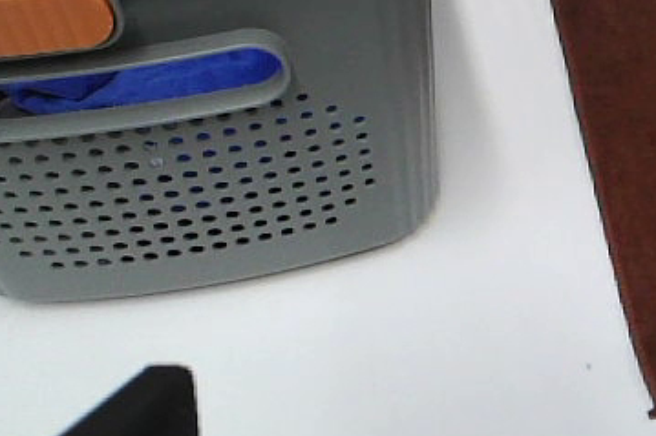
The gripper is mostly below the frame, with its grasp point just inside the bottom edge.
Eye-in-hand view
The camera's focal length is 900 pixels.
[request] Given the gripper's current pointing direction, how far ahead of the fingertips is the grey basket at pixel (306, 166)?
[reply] 255 millimetres
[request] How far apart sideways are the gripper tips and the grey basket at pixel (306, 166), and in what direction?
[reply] left by 53 millimetres
